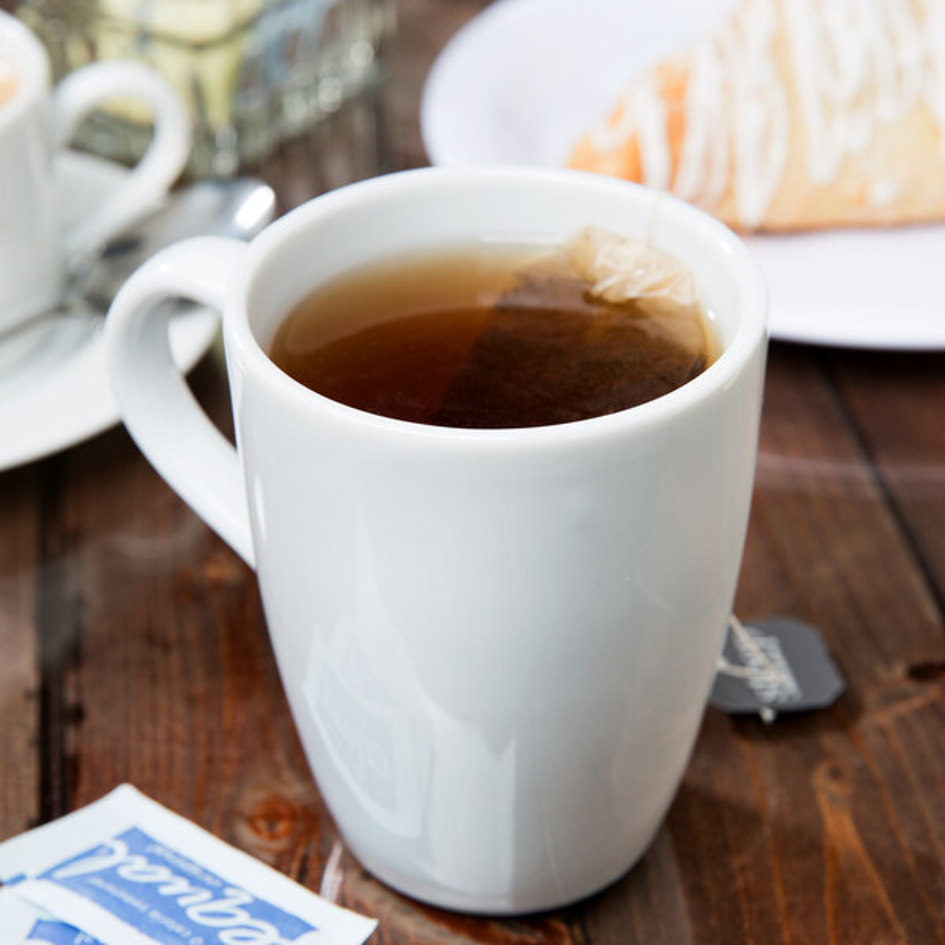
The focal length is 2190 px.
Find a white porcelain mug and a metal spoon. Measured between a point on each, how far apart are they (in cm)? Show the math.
White porcelain mug: pixel (471, 547), depth: about 31.6 cm
Metal spoon: pixel (180, 224), depth: about 49.9 cm
Offset across the image: about 9.5 cm
Depth offset = 49.9 - 31.6 = 18.3 cm
Straight-line distance = sqrt(offset across the image^2 + depth offset^2) = sqrt(9.5^2 + 18.3^2) = 20.6 cm
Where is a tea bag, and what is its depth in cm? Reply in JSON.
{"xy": [581, 337], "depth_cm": 35.3}
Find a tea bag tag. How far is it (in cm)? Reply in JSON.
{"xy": [775, 670], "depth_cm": 40.4}
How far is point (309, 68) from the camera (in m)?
0.579
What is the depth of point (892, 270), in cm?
50.9
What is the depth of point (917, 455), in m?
0.457
